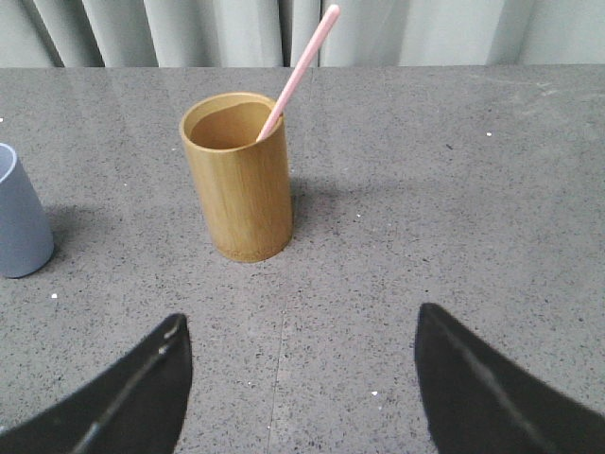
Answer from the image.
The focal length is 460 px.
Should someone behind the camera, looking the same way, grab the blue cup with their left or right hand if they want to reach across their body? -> Right.
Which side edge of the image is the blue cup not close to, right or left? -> Right.
